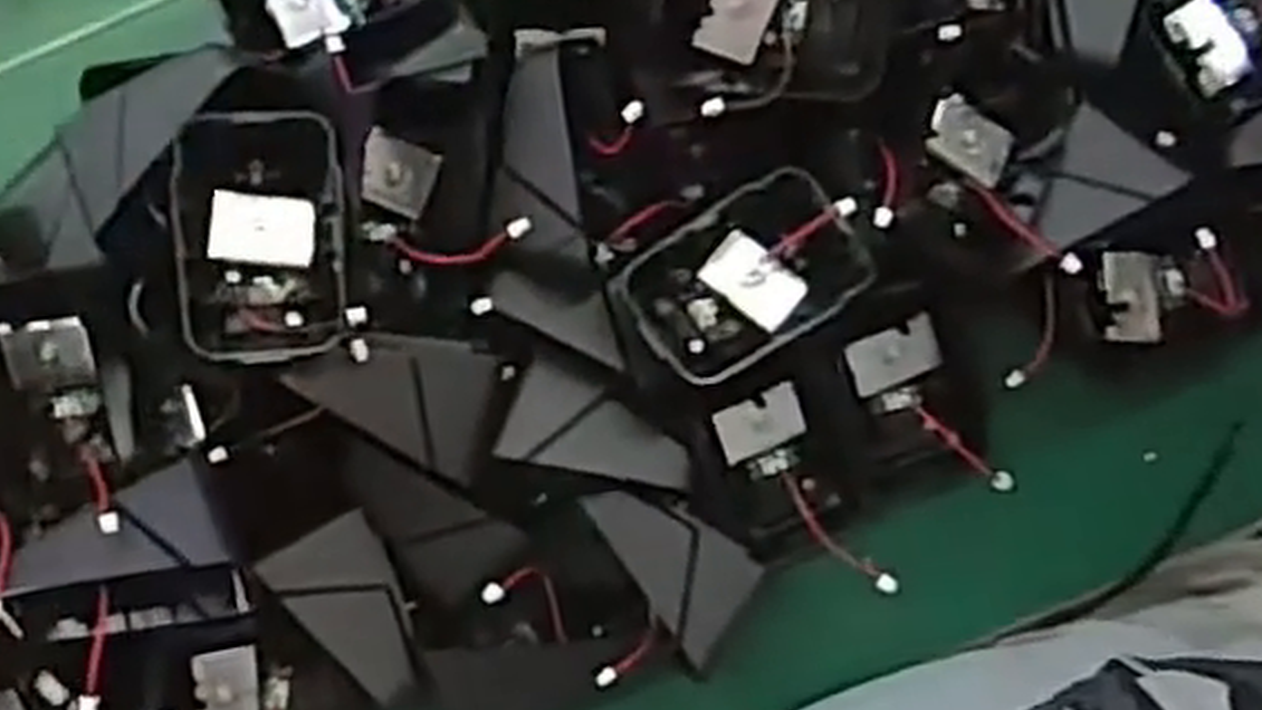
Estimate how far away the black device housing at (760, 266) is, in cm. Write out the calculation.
Opposite edges: (637, 342), (853, 220)
Real size ≈ 7.3 cm
Size in pixels = √((853 - 637)² + (342 - 220)²) = 248 px
Focal length ≈ 1390 px
Distance = focal length · real size / size in pixels = 1390 · 7.3 / 248 = 40.9 cm
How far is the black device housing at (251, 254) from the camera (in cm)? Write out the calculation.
Opposite edges: (262, 112), (262, 367)
Real size ≈ 7.0 cm
Size in pixels = 367 - 112 = 255 px
Distance = focal length · real size / size in pixels = 1390 · 7.0 / 255 = 38.2 cm
